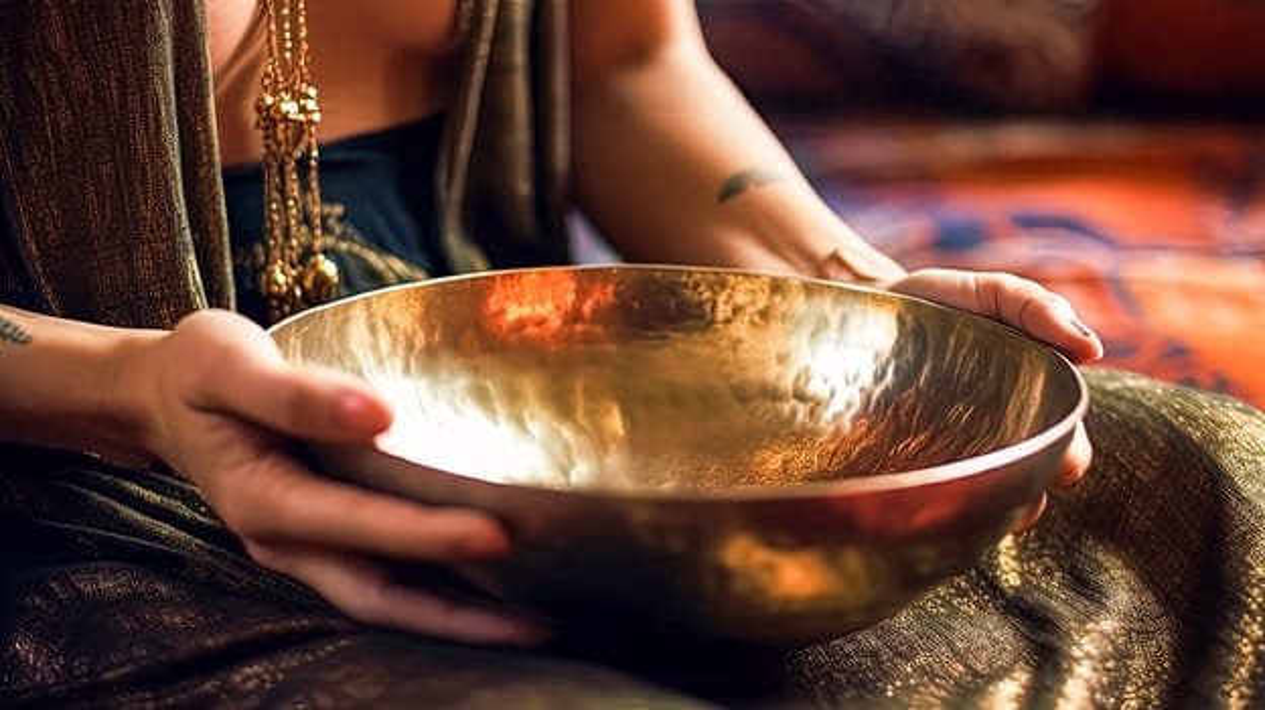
[request] I'd like the distance from the camera to the golden brass bowl at (704,437). Measure in centimetres. No need to be exact. Number only.
[reply] 107
[request] How long is the golden brass bowl at (704,437) in reality in centimetres? No need to be exact. Number only.
[reply] 31
[request] How far are the bowl rim at (765,493) and the golden brass bowl at (704,437) from each other in centimetres? No need to be exact. Number only.
[reply] 28
